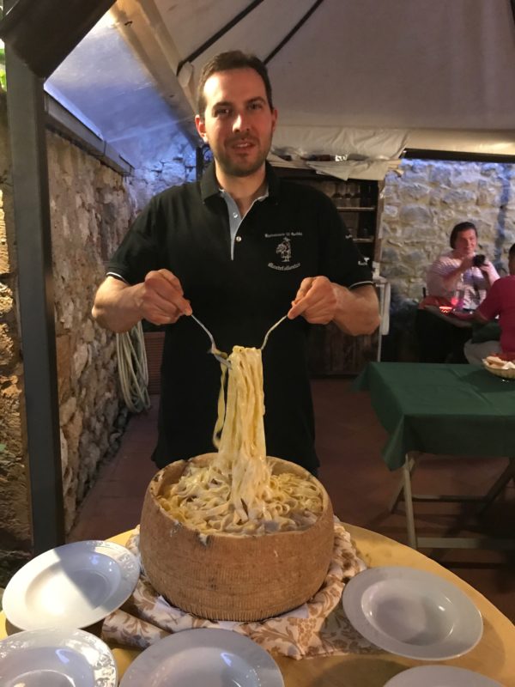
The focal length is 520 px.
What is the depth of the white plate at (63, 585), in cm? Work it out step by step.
Edges: (6, 588), (137, 583)
True size: about 23.0 cm
Size in the image = sqrt((137 - 6)^2 + (588 - 583)^2) = 131 px
Depth = focal length * true size / size in the image = 520 * 23.0 / 131 = 91.3 cm
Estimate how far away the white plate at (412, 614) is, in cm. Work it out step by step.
Edges: (342, 597), (483, 630)
True size: about 24.1 cm
Size in the image = sqrt((483 - 342)^2 + (630 - 597)^2) = 145 px
Depth = focal length * true size / size in the image = 520 * 24.1 / 145 = 86.4 cm
